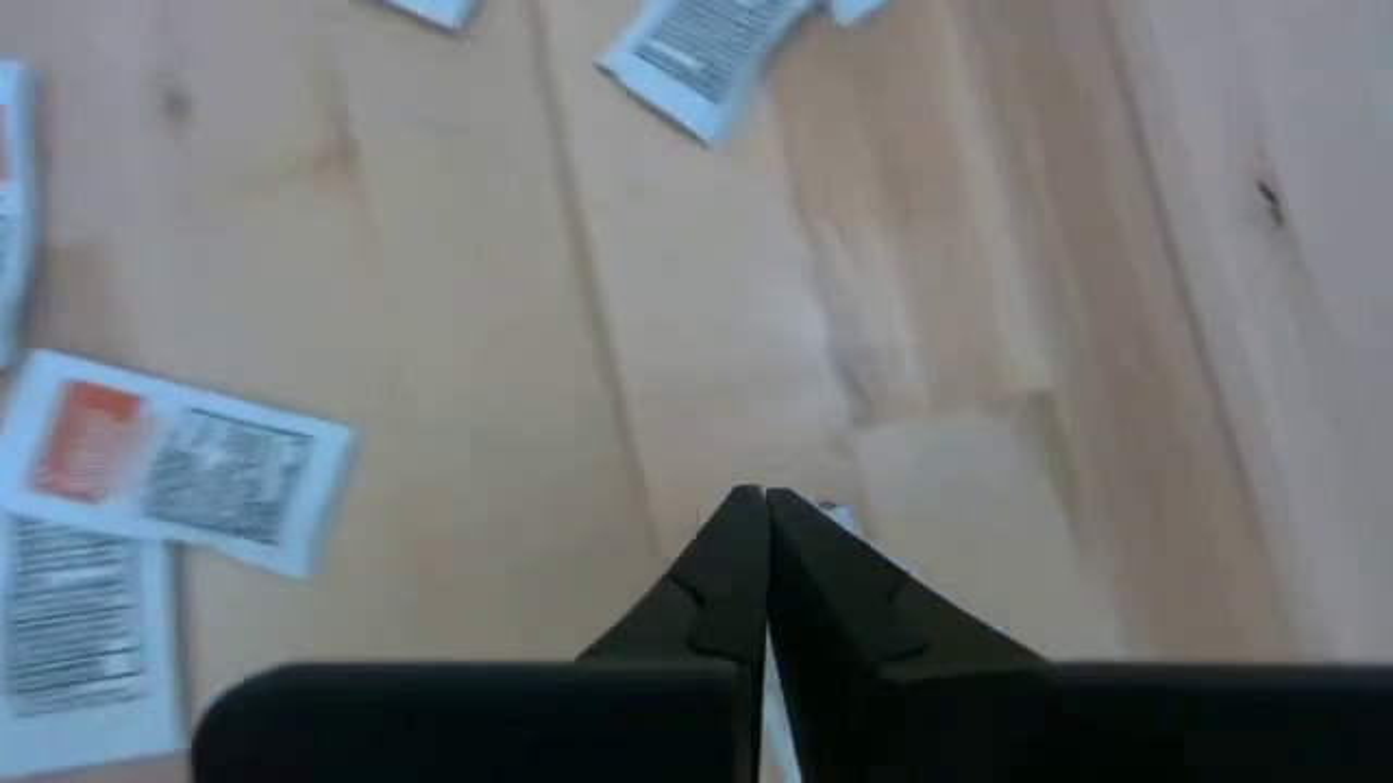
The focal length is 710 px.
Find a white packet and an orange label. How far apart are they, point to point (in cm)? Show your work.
White packet: at (142, 457), depth: about 13.7 cm
Orange label: at (90, 444), depth: about 13.6 cm
Offset across the image: about 1.0 cm
Depth offset = 13.7 - 13.6 = 0.1 cm
Distance = sqrt(offset across the image^2 + depth offset^2) = sqrt(1.0^2 + 0.1^2) = 1.0 cm
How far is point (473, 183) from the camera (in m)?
0.145
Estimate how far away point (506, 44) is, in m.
0.148
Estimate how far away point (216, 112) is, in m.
0.144
